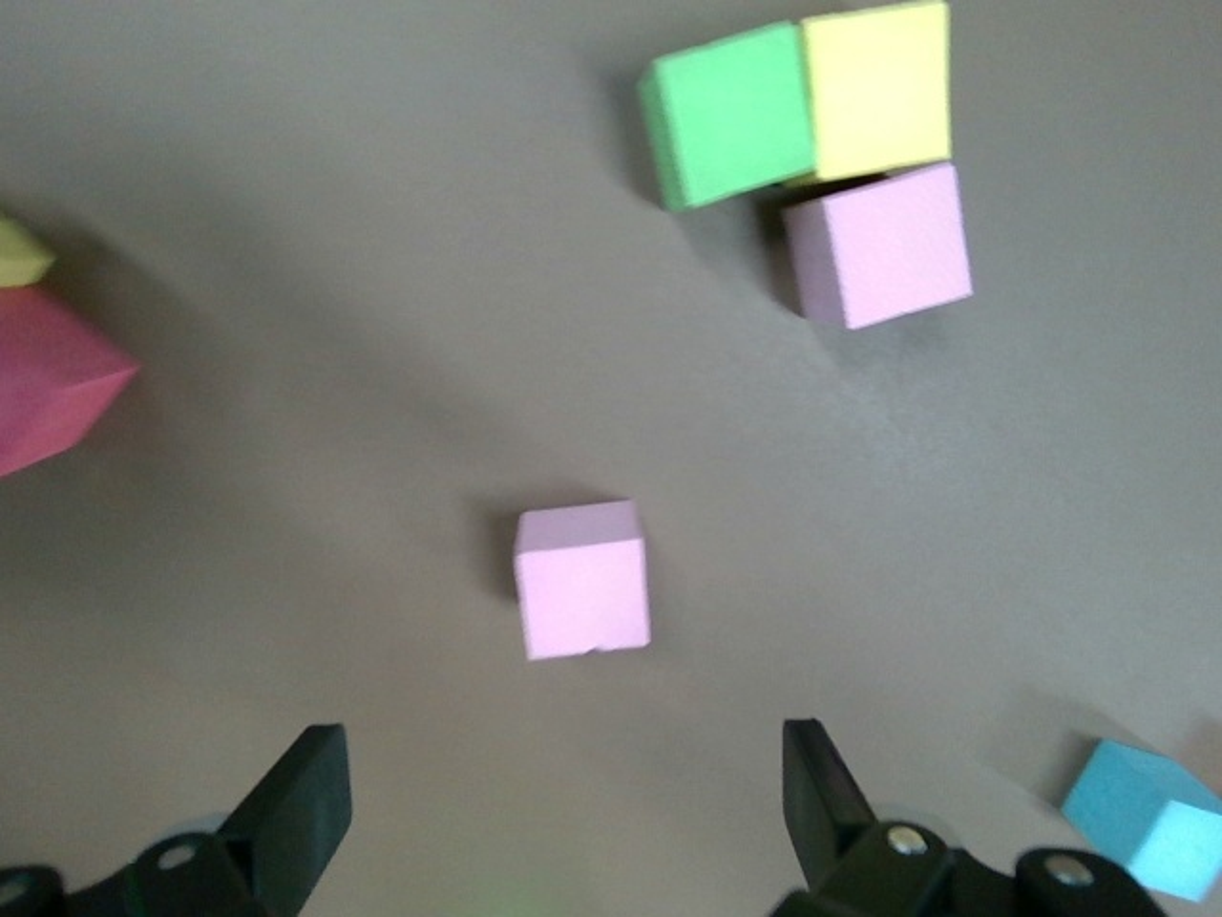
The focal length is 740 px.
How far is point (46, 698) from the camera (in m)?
0.424
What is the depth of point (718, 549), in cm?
43.0
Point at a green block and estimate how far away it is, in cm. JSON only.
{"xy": [728, 104], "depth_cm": 31.1}
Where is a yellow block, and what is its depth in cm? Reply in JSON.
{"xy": [881, 62], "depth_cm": 31.1}
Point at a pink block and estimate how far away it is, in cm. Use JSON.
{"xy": [881, 249], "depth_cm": 33.0}
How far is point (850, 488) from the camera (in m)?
0.425
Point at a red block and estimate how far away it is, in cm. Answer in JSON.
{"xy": [62, 371], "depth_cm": 33.0}
